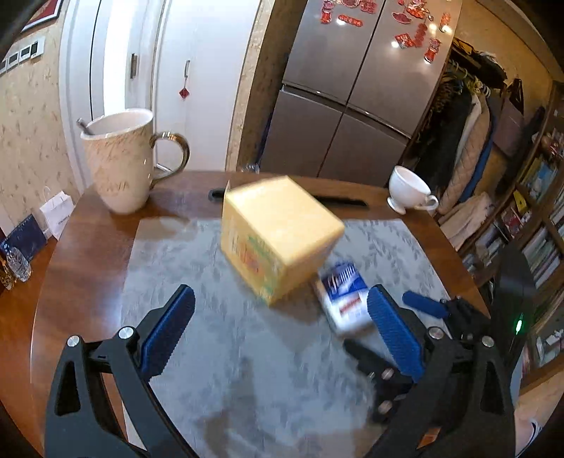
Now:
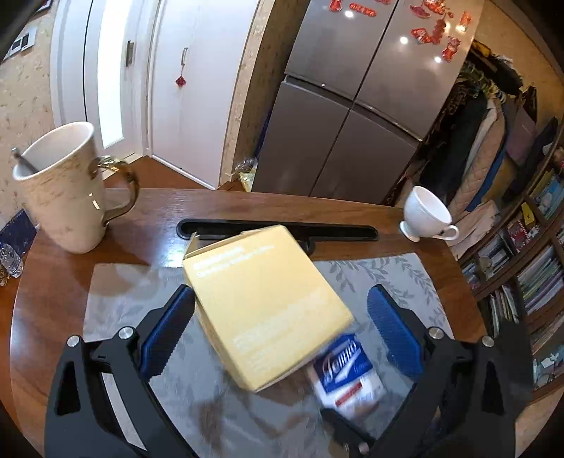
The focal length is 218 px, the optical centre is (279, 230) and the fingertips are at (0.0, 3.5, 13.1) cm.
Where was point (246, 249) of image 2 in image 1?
[269, 186]
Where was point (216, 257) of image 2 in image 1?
[249, 191]
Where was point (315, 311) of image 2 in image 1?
[317, 219]
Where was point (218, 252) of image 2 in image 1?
[250, 188]
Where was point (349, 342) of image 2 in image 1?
[347, 266]
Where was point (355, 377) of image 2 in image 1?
[355, 290]
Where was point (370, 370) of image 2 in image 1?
[365, 289]
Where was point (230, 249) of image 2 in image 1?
[258, 185]
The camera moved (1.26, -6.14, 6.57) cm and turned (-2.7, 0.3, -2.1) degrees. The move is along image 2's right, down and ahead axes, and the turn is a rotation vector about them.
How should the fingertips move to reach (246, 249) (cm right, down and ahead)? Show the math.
Same point in image 1: (269, 186)
Lens distortion: small
With the camera's turn undone = (269, 186) rotated by (2.7, -0.3, 2.1) degrees = (270, 175)
Shift in y = 175 − 249 = -74 px
Pixels from centre = 175 − 230 = -55 px
Depth = (focal length × move down − pixels from centre × move ahead) ÷ shift = (218 × (-6.14) − (-55) × 6.57) ÷ (-74) = (-1338.52 − (-361.35)) ÷ (-74) = -977.17 ÷ (-74) = 13.2 cm
Right of the camera = (x − centre x) × depth ÷ focal length = (246 − 279) × 13.2 ÷ 218 = -2.0 cm
Down from the camera = (y − centre y) × depth ÷ focal length = (249 − 230) × 13.2 ÷ 218 = 1.2 cm
Offset = (right, down, depth) − fingertips = (-2.0, 1.2, 13.2) − (0.0, 3.5, 13.1) = (-2.0, -2.3, 0.1) cm
If I closed now, would that point be between the fingertips? no
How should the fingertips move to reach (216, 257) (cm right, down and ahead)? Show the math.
Same point in image 1: (249, 191)
Lens distortion: small
With the camera's turn undone = (249, 191) rotated by (2.7, -0.3, 2.1) degrees = (249, 179)
Shift in y = 179 − 257 = -78 px
Pixels from centre = 179 − 230 = -51 px
Depth = (focal length × move down − pixels from centre × move ahead) ÷ shift = (218 × (-6.14) − (-51) × 6.57) ÷ (-78) = (-1338.52 − (-335.07)) ÷ (-78) = -1003.45 ÷ (-78) = 12.9 cm
Right of the camera ≈ -3.9 cm
Down from the camera ≈ 1.6 cm
Offset = (right, down, depth) − fingertips = (-3.9, 1.6, 12.9) − (0.0, 3.5, 13.1) = (-3.9, -1.9, -0.2) cm
If I closed now, would that point be between the fingertips? no
